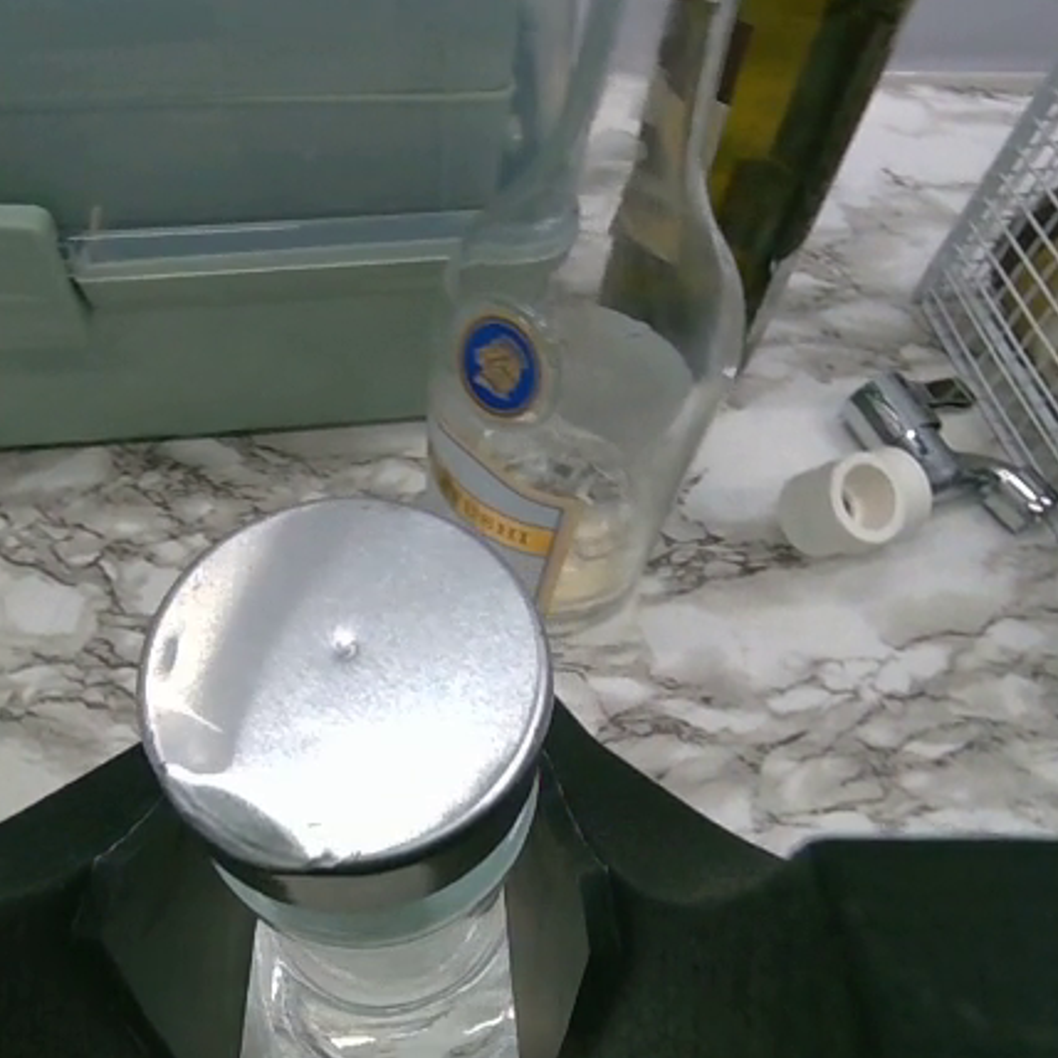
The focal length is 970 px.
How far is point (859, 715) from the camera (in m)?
0.358
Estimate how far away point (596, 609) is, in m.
0.356
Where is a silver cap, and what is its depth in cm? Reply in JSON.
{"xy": [347, 671], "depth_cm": 7.6}
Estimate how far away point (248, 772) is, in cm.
7.3
